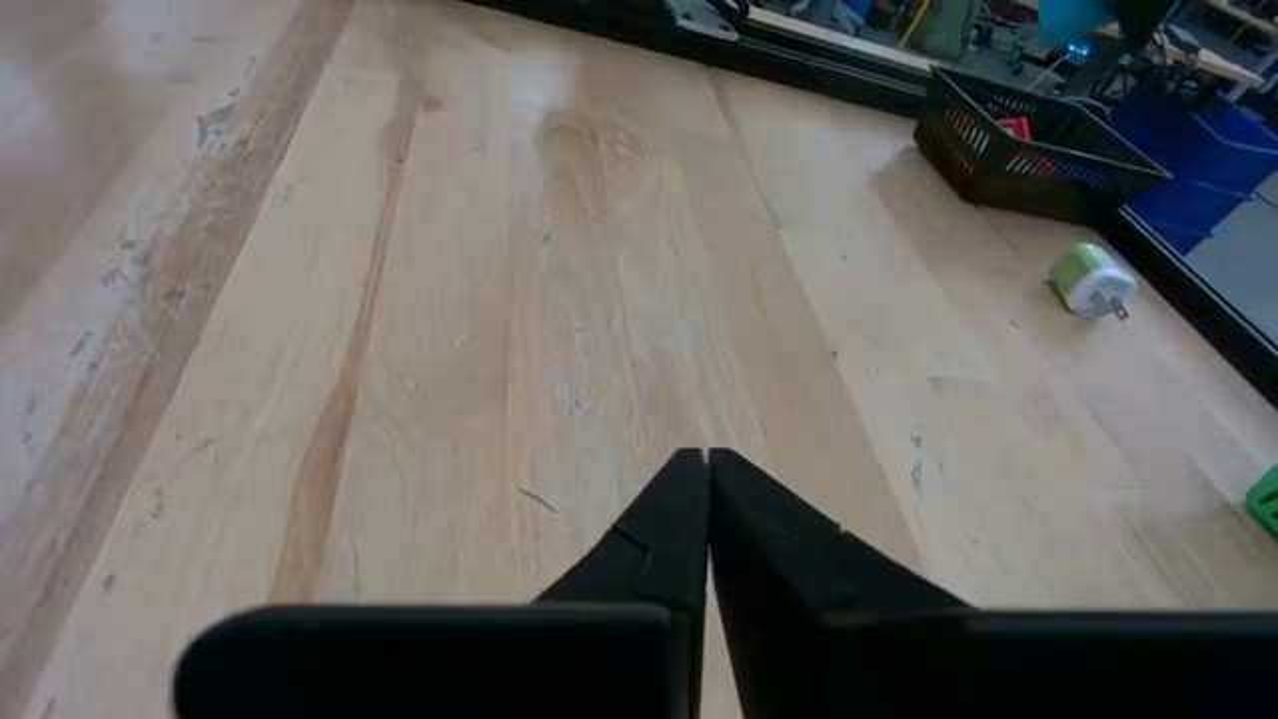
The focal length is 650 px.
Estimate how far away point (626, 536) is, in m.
0.073
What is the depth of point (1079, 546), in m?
0.247
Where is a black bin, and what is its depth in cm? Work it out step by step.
Location: (1067, 176)
Endpoints: (916, 124), (1150, 187)
Size in pixels = √((1150 − 916)² + (187 − 124)²) = 242 px
Physical size ≈ 16.8 cm
Distance = focal length × physical size / size in pixels = 650 × 16.8 / 242 = 45.1 cm
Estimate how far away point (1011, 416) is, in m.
0.292
